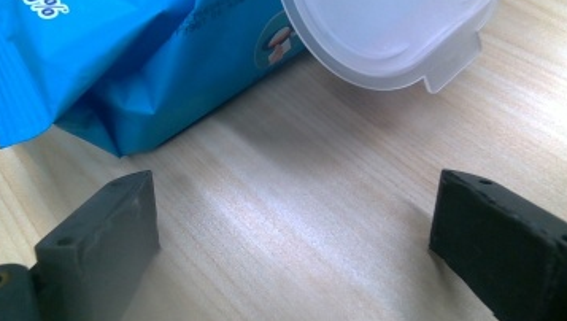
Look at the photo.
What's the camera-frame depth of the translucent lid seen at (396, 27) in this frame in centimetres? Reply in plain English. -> 9.9 centimeters or so.
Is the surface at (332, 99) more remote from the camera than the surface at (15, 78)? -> yes
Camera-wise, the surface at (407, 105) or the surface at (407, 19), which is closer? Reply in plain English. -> That would be the surface at (407, 19).
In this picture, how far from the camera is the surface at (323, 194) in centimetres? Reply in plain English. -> Looks like 11.0 centimeters.
